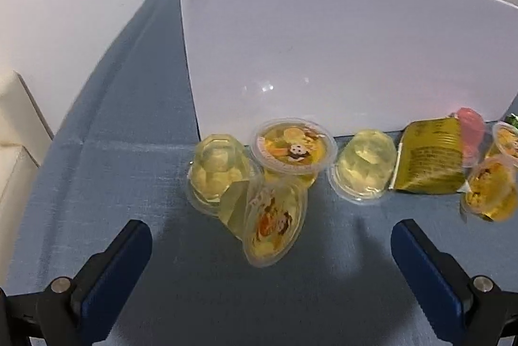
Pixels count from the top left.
Question: What does the printed lid near column 287, row 145 measure across in inches? Roughly is fine.
Answer: 2

Question: How far away does the printed lid near column 287, row 145 sit from the point where this was shot in inches? Roughly is fine.
Answer: 6

